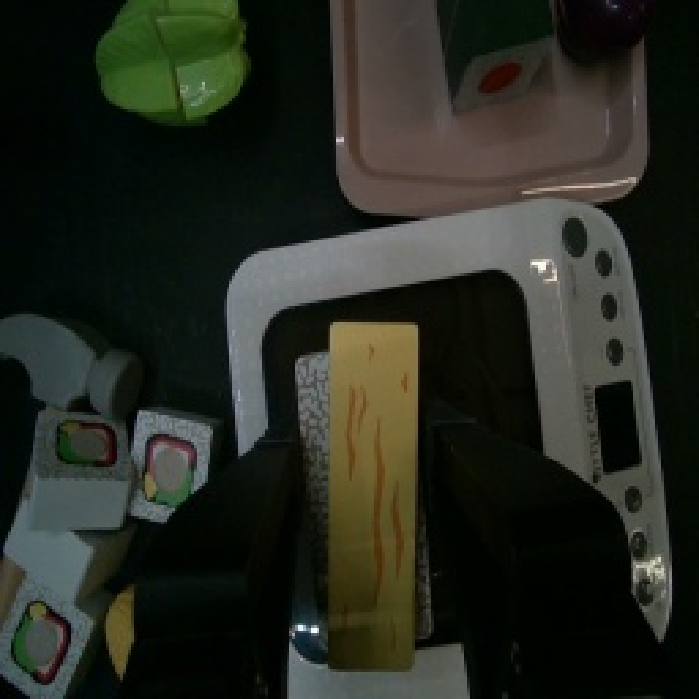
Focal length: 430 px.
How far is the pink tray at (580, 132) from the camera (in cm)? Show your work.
Real size ≈ 14.4 cm
Edge pixels: (337, 107), (645, 107)
Size in the image = 645 - 337 = 308 px
Distance from the camera = focal length * real size / size in the image = 430 * 14.4 / 308 = 20.1 cm
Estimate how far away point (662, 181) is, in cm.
20.3
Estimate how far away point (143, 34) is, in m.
0.183
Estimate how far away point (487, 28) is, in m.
0.174
